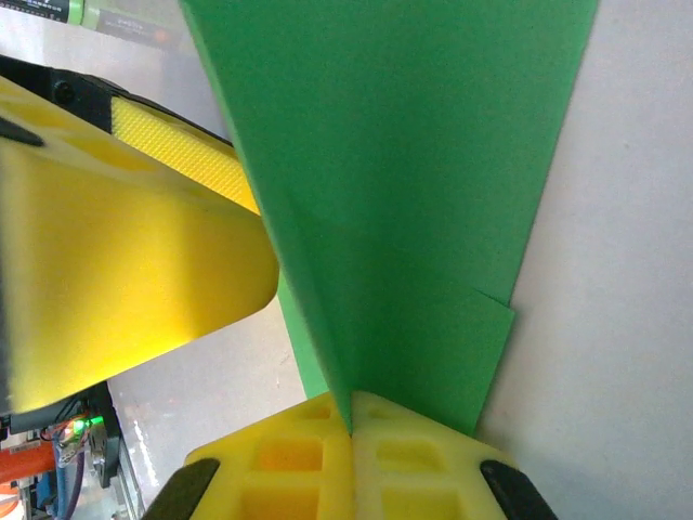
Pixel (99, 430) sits 35.2 cm from the camera.
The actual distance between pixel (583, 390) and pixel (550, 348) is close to 0.7 cm.
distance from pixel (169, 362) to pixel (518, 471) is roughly 19.9 cm
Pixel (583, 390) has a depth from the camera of 6.2 cm.
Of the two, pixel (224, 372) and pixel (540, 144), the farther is pixel (224, 372).
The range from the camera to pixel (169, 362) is 22.1 cm.
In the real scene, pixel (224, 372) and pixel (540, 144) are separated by 14.1 cm, point to point.
